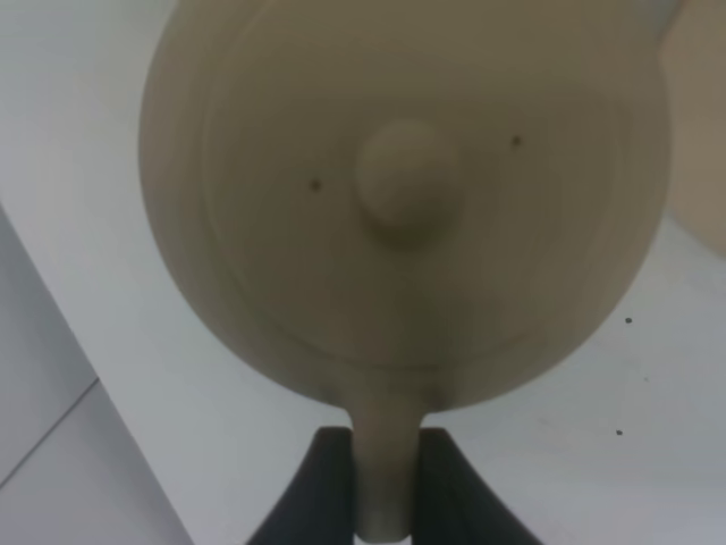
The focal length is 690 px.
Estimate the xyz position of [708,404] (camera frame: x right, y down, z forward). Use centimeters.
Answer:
(13.3, 5.2, 26.8)

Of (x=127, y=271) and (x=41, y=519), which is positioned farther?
(x=41, y=519)

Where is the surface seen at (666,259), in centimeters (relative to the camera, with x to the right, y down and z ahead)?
(10.0, -0.3, 22.9)

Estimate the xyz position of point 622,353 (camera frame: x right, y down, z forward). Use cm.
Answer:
(10.0, 3.2, 26.8)

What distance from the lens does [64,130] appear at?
25.8 cm

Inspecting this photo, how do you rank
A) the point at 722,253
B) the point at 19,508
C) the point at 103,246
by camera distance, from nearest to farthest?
the point at 722,253 < the point at 103,246 < the point at 19,508

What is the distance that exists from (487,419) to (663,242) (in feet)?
0.449

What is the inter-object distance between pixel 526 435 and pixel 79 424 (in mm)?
274

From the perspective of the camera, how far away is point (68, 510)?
416mm

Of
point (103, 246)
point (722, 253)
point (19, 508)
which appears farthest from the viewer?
point (19, 508)

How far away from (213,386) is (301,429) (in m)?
0.049

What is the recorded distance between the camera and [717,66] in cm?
16.9

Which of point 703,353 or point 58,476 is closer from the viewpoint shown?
point 703,353

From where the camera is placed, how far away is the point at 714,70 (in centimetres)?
17.0

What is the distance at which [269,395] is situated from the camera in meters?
0.336

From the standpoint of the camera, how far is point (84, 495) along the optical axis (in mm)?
421

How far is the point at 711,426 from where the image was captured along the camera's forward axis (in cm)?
27.5

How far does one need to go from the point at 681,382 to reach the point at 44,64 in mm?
259

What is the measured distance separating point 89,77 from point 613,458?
0.267 metres

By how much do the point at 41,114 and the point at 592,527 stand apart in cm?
31.9

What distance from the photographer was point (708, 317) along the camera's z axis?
0.239m

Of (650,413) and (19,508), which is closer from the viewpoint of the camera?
(650,413)

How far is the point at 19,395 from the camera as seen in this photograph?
404mm
